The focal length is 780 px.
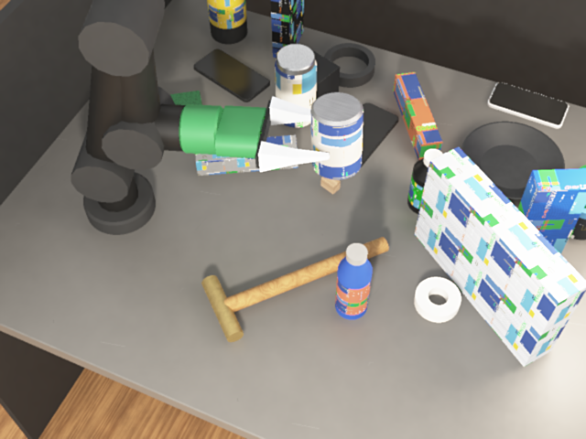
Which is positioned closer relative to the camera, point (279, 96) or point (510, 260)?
point (510, 260)

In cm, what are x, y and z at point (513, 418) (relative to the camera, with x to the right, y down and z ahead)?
(31.4, 28.4, 110.8)

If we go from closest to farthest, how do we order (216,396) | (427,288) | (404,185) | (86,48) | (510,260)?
(86,48), (510,260), (216,396), (427,288), (404,185)

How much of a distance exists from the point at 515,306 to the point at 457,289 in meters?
0.128

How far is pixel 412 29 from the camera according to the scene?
190.2 cm

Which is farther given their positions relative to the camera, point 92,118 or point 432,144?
point 432,144

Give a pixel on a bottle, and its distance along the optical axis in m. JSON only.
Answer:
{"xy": [353, 283], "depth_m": 1.117}

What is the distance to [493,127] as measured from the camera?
1411 mm

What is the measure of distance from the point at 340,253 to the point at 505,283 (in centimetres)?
27.3

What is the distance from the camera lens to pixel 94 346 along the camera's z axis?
3.872ft

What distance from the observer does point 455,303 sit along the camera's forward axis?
3.930 ft

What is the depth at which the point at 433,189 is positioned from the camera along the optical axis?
1.171 metres

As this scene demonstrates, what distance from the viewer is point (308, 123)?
1.437 metres

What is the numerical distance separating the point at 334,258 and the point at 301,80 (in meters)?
0.323

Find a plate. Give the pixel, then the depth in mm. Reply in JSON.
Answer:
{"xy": [512, 155], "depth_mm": 1394}

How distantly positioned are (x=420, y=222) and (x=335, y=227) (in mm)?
145

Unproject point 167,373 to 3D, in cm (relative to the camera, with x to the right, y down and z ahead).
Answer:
(-18.7, 22.9, 115.3)

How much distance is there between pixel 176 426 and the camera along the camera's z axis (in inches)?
69.92

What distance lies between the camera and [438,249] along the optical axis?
124.1cm
